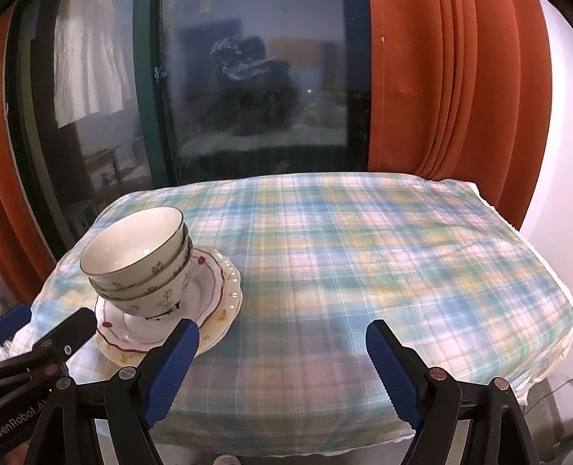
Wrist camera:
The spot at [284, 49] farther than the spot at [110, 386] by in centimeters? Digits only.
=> 57.7
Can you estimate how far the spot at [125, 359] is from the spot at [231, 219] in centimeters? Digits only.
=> 35.0
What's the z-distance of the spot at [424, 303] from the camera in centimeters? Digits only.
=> 30.1
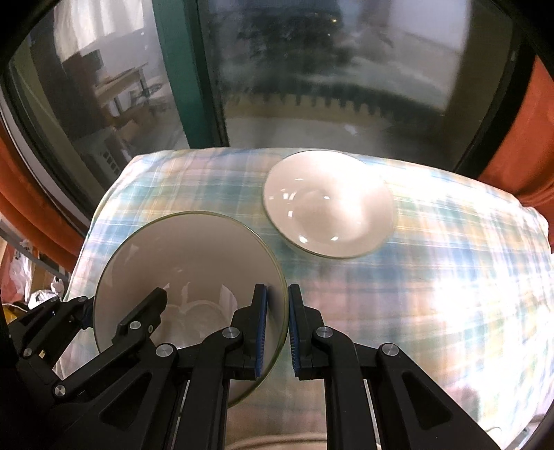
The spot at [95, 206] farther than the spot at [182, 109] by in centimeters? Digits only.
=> 42.7
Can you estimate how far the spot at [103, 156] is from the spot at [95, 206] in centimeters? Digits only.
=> 35.1
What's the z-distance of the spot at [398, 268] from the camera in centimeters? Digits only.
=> 21.9
